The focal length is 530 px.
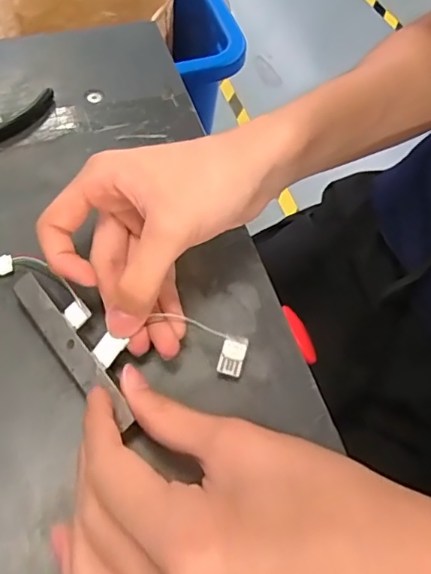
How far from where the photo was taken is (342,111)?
0.313 meters

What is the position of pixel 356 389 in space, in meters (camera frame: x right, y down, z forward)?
(0.108, 0.071, 0.471)

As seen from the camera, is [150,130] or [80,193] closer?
[80,193]

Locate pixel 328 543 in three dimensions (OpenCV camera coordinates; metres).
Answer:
(0.036, 0.081, 0.213)

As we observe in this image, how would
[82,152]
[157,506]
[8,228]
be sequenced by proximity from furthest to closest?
[82,152] → [8,228] → [157,506]

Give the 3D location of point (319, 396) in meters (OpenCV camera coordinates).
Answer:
(0.050, 0.049, 0.297)

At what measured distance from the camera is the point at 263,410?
0.963 ft

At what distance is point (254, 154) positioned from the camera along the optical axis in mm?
272

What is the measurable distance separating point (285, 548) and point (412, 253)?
12.12 inches

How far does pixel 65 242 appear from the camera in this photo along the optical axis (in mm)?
277

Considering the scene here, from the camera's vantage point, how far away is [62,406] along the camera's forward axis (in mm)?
281

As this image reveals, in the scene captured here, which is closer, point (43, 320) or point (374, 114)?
point (43, 320)

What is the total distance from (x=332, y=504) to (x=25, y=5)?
0.910m

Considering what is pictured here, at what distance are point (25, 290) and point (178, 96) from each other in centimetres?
20.8

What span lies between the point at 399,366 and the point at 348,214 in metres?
0.136

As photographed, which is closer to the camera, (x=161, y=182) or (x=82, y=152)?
(x=161, y=182)

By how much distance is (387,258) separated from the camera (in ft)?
1.557

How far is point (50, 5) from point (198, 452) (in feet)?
2.951

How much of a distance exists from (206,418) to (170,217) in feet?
0.290

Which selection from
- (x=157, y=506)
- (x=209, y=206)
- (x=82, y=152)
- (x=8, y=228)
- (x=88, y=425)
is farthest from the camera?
(x=82, y=152)

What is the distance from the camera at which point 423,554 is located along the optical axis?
224 millimetres

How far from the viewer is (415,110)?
36.5cm

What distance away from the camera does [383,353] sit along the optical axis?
463 mm
